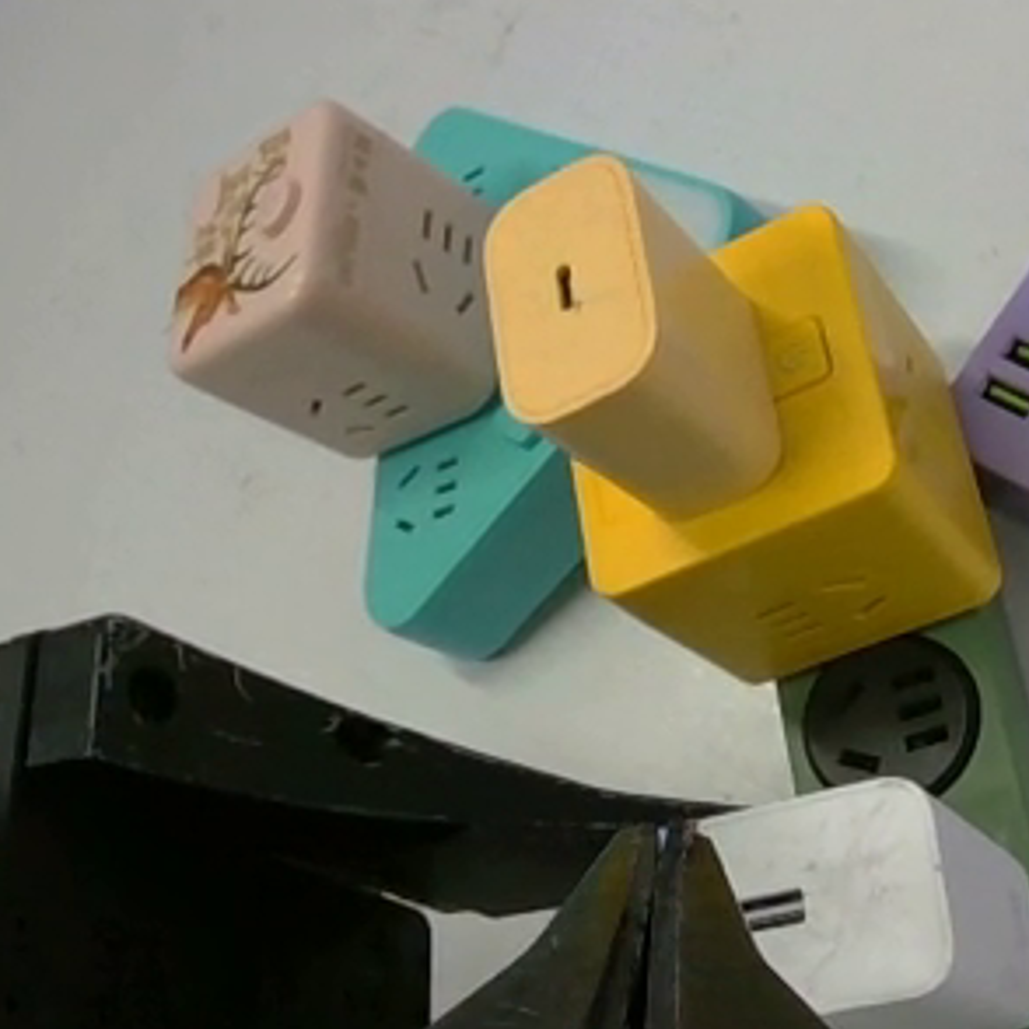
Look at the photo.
Moving a pointer leftward across the image, is the orange charger reached after the teal adapter at x=467, y=547?
Answer:
no
If someone viewed this photo upside down, would the orange charger look higher than the white plug to them?
Answer:
no
Would denying that the beige cube at x=316, y=267 is to the left of the white plug be a mistake?
Answer:
yes
If the items were listed from top to bottom as they appear in the image, would the teal adapter at x=467, y=547 come before the orange charger?
Answer:
no
From the camera's view, the space between the orange charger and the beige cube at x=316, y=267 lies on which side of the beige cube at x=316, y=267, left or right?
Answer:
right
Gust hitting the yellow cube adapter at x=841, y=460 on its outward-facing side: would it move right or left in the photo?
Answer:
left
